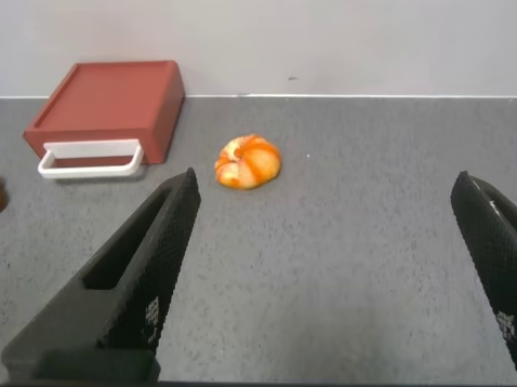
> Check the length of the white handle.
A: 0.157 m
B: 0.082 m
A
